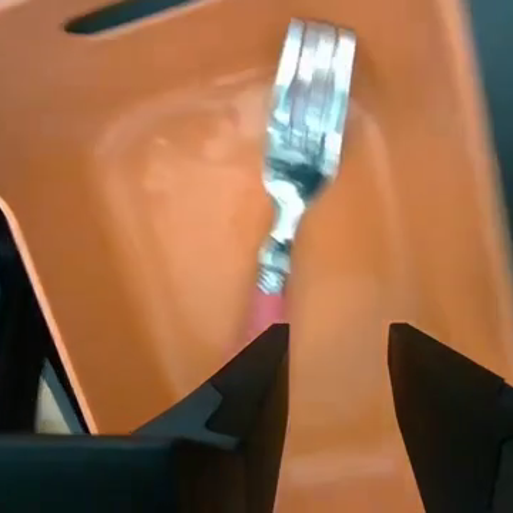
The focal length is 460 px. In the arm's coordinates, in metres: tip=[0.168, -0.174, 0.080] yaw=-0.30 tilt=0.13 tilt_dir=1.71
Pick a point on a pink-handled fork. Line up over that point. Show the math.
Pink-handled fork: pixel (294, 170)
Going straight down, the gripper lands at: (331, 260)
Offset right in the picture ≈ -0.015 m
Offset up in the picture ≈ 0.037 m
Picture right, in the arm's axes = (cos(yaw), sin(yaw)) = (cos(-0.30), sin(-0.30)) = (0.955, -0.296)
Picture up, in the arm's axes = (-sin(yaw), cos(yaw)) = (0.296, 0.955)
Move = offset right · picture right + offset up · picture up = -0.015 · (0.955, -0.296) + 0.037 · (0.296, 0.955) = (-0.003, 0.040) m
Goal = tip + move = (0.168, -0.174) + (-0.003, 0.040) = (0.165, -0.134) m
Distance to move = √((-0.003)² + 0.040²) = 0.040 m
Lined up already (within 0.02 m)? 0.040 ≥ 0.02, so no
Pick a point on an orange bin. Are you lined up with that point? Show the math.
Orange bin: pixel (120, 214)
Going straight down, the gripper lands at: (331, 260)
Offset right in the picture ≈ -0.088 m
Offset up in the picture ≈ 0.019 m
Picture right, in the arm's axes = (cos(yaw), sin(yaw)) = (cos(-0.30), sin(-0.30)) = (0.955, -0.296)
Picture up, in the arm's axes = (-sin(yaw), cos(yaw)) = (0.296, 0.955)
Move = offset right · picture right + offset up · picture up = -0.088 · (0.955, -0.296) + 0.019 · (0.296, 0.955) = (-0.078, 0.044) m
Goal = tip + move = (0.168, -0.174) + (-0.078, 0.044) = (0.090, -0.130) m
Distance to move = √((-0.078)² + 0.044²) = 0.090 m
Lined up (within 0.02 m)? 0.090 ≥ 0.02, so no
